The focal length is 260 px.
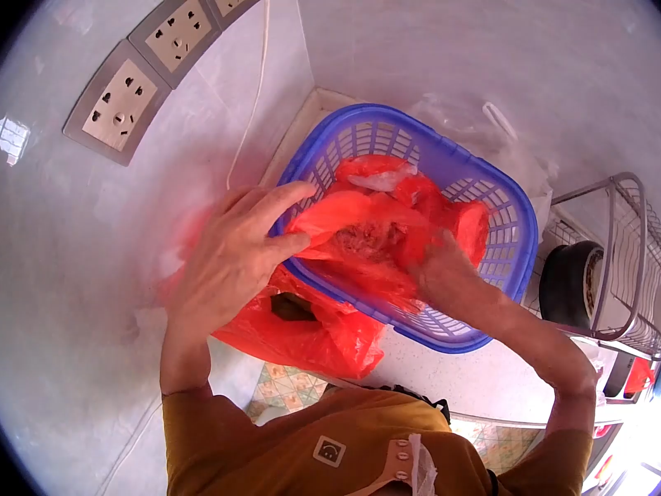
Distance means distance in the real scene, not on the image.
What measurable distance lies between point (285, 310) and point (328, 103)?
0.443 m

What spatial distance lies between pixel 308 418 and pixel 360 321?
0.584 feet

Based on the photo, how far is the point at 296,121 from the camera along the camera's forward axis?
18.90 inches

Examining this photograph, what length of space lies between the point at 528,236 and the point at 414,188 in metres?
0.218

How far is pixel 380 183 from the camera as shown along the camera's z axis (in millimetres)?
442

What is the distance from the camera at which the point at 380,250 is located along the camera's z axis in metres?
0.444

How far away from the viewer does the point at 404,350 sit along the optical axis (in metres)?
0.490

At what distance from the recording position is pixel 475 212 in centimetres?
31.5

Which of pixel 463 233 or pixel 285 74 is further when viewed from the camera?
pixel 285 74

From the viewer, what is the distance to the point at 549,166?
321 millimetres

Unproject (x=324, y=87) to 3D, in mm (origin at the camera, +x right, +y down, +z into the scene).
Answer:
(-18, -342, 465)

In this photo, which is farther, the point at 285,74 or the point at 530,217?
the point at 285,74

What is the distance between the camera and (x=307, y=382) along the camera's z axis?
1314 millimetres

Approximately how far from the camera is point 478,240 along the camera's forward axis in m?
0.402

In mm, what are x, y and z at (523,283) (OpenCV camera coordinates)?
(269, 51, 278)

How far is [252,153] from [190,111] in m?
0.176

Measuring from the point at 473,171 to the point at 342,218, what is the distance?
22.2 centimetres

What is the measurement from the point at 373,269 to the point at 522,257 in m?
0.246

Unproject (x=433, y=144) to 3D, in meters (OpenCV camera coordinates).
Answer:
(0.150, -0.152, 0.329)

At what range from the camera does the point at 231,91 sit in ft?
0.891

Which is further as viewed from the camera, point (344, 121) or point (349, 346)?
point (349, 346)
